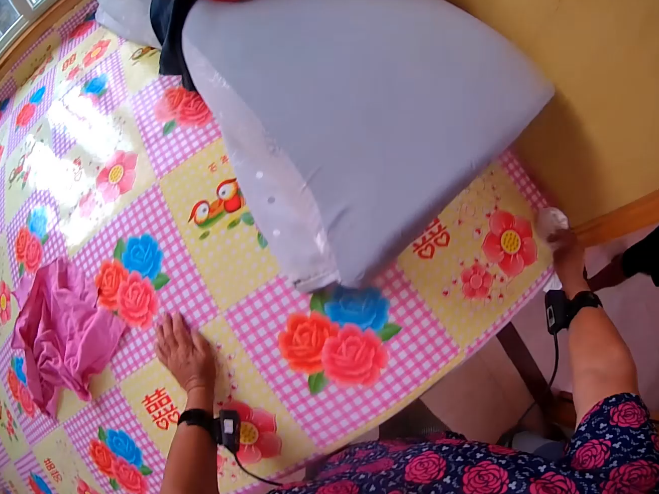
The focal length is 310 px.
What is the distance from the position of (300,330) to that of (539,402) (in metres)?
1.439

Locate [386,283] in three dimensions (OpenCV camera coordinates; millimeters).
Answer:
(98, 63, 520)

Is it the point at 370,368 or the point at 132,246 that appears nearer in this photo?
the point at 370,368

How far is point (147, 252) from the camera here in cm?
53.9

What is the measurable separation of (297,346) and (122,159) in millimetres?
570

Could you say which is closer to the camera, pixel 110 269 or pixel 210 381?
pixel 210 381

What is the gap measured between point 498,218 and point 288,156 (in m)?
0.421

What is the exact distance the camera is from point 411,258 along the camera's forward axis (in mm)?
531

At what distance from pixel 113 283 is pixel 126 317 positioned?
3.17 inches

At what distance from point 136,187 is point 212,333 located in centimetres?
35.6

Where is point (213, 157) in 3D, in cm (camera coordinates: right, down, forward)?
(-23.7, -17.7, 57.6)

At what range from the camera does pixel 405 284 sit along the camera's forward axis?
522 mm

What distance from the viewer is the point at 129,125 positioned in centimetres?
60.8

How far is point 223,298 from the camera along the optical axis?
1.695 feet

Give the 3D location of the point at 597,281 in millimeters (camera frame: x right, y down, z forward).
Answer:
(1324, 194, 1106)

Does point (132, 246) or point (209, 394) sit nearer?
point (209, 394)

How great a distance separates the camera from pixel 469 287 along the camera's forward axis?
52.0 centimetres

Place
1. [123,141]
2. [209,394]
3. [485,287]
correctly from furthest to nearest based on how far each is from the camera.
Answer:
[123,141] > [485,287] > [209,394]

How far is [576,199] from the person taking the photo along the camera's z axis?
1.538ft

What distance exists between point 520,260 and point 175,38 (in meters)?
0.833

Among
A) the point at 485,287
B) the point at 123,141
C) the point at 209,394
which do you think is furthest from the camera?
the point at 123,141

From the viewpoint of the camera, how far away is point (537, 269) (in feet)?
1.709

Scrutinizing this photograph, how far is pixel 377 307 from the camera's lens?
0.514m
